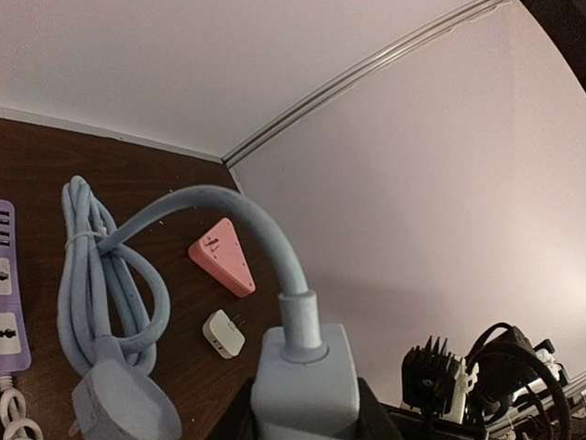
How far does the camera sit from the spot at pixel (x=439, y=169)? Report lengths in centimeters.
~68.5 cm

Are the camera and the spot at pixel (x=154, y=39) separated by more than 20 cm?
yes

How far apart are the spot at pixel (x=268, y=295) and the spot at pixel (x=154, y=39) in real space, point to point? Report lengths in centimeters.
~50.9 cm

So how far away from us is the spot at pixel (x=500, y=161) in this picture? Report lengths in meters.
~0.635 m

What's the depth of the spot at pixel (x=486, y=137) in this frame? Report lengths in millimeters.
~647 mm

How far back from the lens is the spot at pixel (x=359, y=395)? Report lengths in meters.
~0.076 m

